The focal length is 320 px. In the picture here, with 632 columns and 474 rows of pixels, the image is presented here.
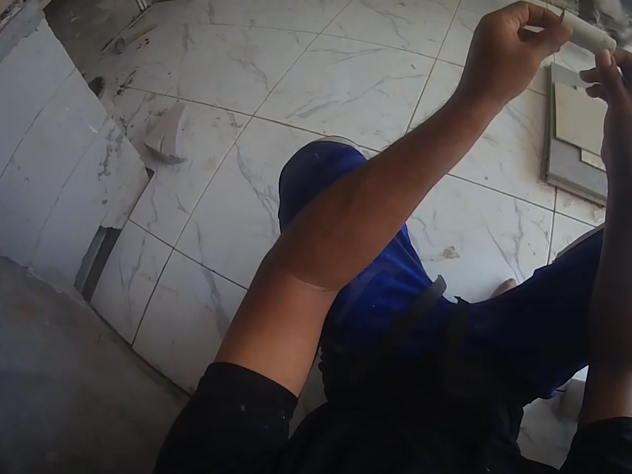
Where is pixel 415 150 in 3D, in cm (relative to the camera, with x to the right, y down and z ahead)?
(8.2, -7.2, 24.7)

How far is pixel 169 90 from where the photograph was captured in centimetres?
114.3

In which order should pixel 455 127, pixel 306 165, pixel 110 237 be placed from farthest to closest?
pixel 110 237, pixel 306 165, pixel 455 127

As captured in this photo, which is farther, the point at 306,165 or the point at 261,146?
the point at 261,146

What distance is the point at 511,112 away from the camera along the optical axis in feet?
2.793

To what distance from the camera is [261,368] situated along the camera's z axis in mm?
252

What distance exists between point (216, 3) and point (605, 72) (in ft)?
6.398

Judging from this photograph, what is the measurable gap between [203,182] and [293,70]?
1.702 feet

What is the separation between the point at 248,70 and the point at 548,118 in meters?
1.123

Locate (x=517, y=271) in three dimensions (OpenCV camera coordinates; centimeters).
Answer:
(50.2, 10.0, 68.7)

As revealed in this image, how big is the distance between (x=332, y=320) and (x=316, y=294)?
0.131 metres

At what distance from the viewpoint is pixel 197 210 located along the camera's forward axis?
35.52 inches

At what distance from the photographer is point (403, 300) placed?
42.1 centimetres

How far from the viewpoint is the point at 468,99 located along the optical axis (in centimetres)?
22.2

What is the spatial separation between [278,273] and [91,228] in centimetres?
83.6

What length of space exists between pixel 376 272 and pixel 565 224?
69.6cm

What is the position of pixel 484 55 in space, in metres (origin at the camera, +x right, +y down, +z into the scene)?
(0.136, -0.152, 0.206)

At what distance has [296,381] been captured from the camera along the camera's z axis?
261 mm

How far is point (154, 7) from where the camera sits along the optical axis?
1.593 meters

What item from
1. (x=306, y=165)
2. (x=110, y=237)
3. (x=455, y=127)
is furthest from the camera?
(x=110, y=237)

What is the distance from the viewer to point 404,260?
0.407 metres
